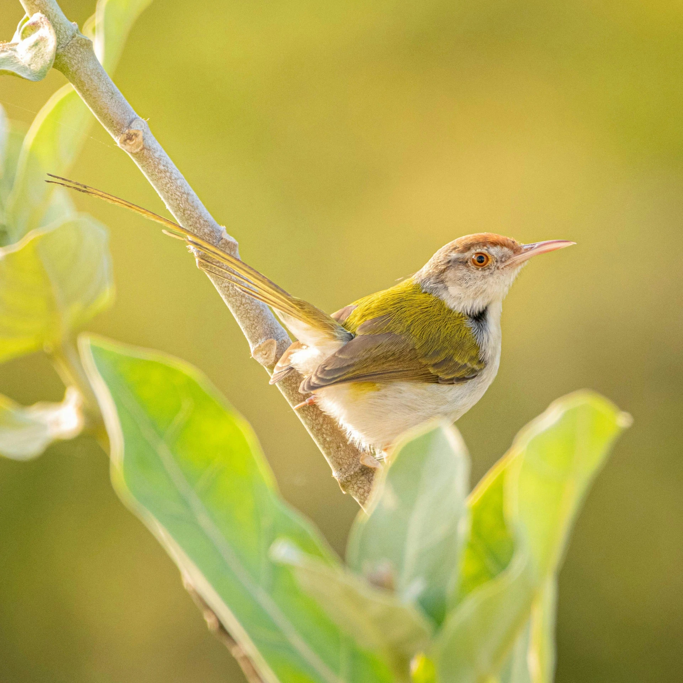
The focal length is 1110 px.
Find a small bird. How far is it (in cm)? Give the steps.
Position in the image: (389, 332)
Opposite edges: (53, 176), (500, 344)
Size in the image = sqrt((500 - 53)^2 + (344 - 176)^2) = 478 px
True size ≈ 7.5 cm
Depth = focal length * true size / size in the image = 1110 * 7.5 / 478 = 17.4 cm
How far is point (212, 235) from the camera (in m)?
0.120
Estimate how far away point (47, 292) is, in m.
0.105
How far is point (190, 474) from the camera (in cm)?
8.8
